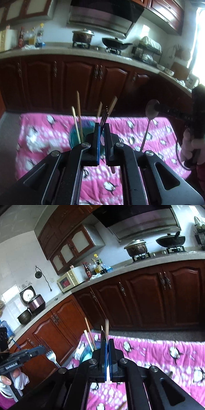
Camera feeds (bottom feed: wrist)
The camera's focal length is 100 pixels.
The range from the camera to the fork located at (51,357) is 19 cm.
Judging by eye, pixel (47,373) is 93 cm from the camera.
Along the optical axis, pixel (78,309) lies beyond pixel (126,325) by 24 cm.
